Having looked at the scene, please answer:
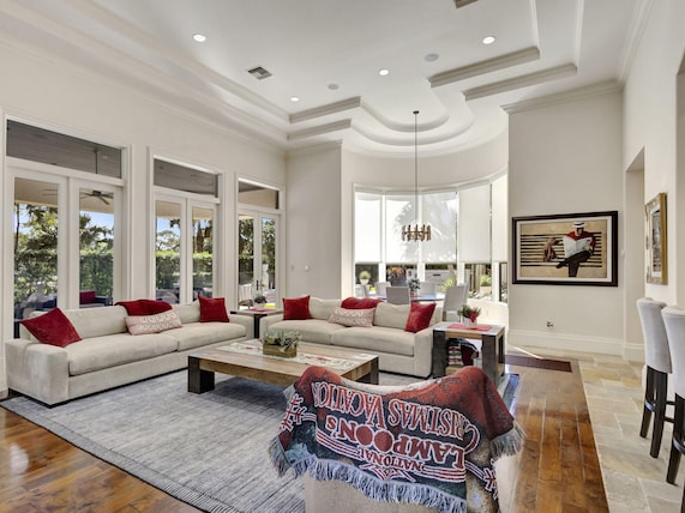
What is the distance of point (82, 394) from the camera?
362 cm

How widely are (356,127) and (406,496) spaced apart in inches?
266

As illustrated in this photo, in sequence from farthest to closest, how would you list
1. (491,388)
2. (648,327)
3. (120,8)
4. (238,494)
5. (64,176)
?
(64,176) > (120,8) > (648,327) > (238,494) > (491,388)

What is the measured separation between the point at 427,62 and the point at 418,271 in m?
4.68

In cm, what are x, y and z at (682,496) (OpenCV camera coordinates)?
(189, 134, 214)

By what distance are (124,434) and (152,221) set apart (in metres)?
3.60

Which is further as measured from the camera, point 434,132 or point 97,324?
point 434,132

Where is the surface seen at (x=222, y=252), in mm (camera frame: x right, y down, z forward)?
(-2140, -76, 6913)

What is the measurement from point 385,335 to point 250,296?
3.73 metres

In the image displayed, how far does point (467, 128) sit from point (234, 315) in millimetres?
5342

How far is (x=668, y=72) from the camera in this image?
3265mm

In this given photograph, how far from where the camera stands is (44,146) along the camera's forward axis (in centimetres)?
468

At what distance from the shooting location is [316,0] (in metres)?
3.95

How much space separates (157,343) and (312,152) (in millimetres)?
5132

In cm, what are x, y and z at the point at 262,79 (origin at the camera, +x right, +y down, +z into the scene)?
(-118, -261, 570)

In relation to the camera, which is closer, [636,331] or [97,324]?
[97,324]

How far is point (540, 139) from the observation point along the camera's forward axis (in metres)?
5.92

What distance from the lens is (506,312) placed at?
7017 millimetres

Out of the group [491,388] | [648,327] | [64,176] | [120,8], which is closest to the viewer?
[491,388]

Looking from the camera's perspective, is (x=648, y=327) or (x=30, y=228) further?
(x=30, y=228)

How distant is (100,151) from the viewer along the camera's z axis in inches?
207

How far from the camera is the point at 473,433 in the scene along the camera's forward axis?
1.42m

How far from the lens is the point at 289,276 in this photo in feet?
27.4
